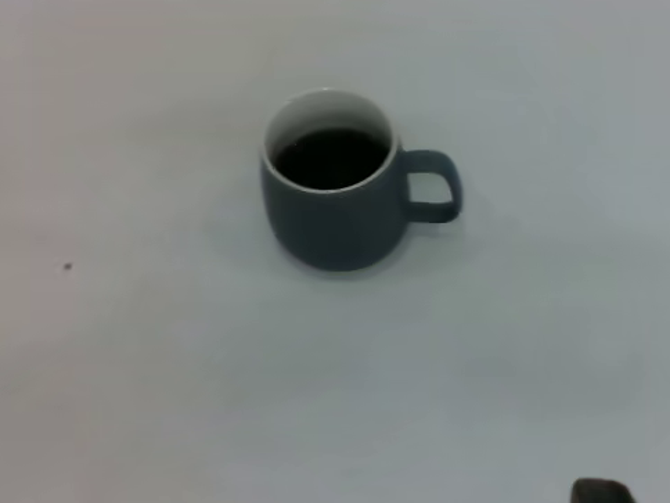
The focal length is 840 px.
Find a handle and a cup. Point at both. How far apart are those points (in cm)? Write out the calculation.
Handle: pixel (418, 161), depth ≈ 52.3 cm
Cup: pixel (328, 140), depth ≈ 50.5 cm
Difference in the image plane ≈ 5.5 cm
Depth difference = 52.3 - 50.5 = 1.8 cm
Distance = √(difference in the image plane² + depth difference²) = √(5.5² + 1.8²) = 5.8 cm
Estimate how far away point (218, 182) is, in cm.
52.4
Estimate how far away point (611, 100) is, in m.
0.57
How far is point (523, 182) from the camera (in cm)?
53.5
